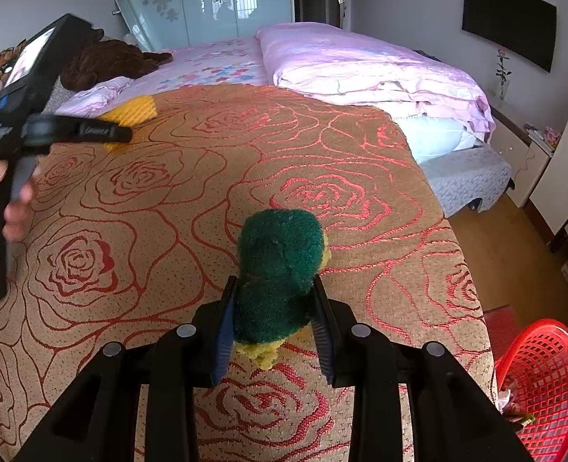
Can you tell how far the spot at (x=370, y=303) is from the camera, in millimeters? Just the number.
124
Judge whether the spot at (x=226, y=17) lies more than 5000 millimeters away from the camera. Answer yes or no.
no
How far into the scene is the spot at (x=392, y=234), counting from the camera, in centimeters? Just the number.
15.2
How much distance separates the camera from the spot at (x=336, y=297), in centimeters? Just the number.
12.7
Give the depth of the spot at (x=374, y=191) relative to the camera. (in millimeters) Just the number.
177
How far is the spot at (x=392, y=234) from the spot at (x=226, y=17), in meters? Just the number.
3.731
